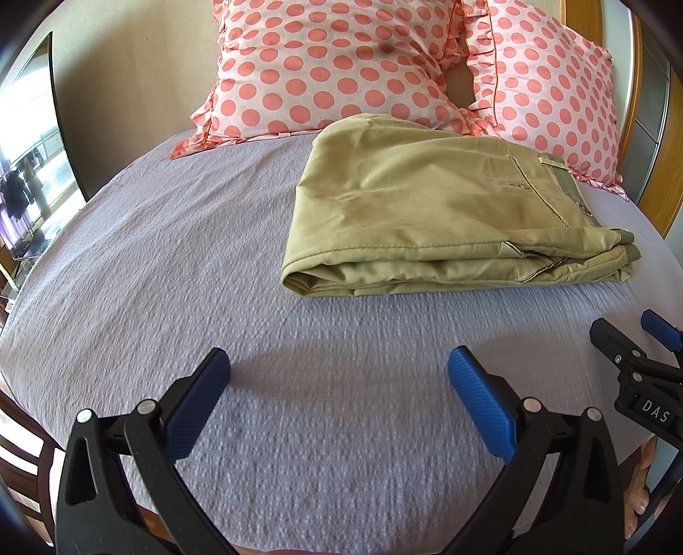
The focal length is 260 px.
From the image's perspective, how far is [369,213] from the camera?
14.8cm

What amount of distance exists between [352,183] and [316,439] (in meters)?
0.18

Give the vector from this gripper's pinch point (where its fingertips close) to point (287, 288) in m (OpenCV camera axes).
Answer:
(-0.030, -0.030, 0.014)

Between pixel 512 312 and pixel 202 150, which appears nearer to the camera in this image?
pixel 512 312

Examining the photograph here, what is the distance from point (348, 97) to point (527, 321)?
34.7 cm

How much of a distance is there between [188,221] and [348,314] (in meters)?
0.16

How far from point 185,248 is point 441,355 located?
0.18m

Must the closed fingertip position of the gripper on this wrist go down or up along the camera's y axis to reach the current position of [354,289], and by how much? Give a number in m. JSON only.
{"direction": "up", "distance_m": 0.029}

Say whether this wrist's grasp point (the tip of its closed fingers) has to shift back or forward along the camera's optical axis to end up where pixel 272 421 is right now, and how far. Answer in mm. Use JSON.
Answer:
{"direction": "back", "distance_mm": 33}

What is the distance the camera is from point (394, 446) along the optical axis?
90mm

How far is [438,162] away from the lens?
21.1 centimetres

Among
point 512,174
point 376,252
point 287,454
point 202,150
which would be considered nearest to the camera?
point 287,454

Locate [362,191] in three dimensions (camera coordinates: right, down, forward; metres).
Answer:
(0.016, -0.067, 0.190)

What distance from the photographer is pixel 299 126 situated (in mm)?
324

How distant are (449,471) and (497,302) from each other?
0.329 ft

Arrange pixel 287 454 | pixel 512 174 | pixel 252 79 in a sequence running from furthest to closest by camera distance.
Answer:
1. pixel 252 79
2. pixel 512 174
3. pixel 287 454

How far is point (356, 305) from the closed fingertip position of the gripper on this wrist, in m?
0.02

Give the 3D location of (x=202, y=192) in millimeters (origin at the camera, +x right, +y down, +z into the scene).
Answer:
(-139, -86, 226)

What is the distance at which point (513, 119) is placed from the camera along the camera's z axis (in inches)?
12.21

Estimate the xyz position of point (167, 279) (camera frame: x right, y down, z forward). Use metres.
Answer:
(-0.116, 0.000, 0.149)

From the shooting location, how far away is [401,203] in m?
0.16

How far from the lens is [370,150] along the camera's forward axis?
230mm

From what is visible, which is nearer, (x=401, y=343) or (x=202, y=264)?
(x=401, y=343)

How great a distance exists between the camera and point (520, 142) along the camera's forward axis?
0.32 metres

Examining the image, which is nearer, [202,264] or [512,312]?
[512,312]

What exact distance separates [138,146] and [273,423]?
79.6cm

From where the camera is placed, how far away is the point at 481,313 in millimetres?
134
